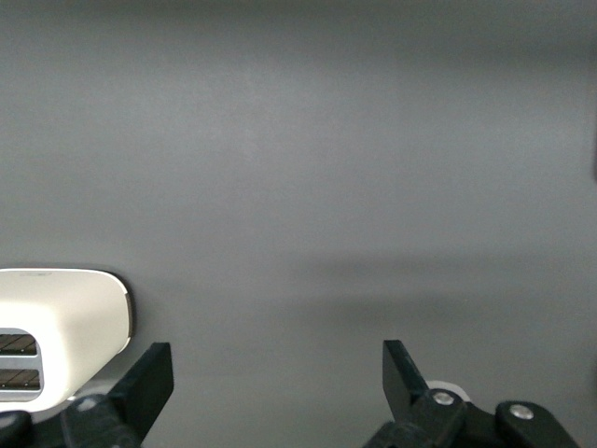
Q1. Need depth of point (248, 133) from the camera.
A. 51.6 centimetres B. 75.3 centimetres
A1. A

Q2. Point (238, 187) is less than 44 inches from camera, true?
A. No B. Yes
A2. B

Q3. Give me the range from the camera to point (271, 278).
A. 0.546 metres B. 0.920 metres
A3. A

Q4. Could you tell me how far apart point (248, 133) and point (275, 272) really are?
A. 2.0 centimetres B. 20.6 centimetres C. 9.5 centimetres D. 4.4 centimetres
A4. B

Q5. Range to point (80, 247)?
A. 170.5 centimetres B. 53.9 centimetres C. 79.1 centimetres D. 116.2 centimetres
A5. B

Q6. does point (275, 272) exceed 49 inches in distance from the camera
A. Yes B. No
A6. B

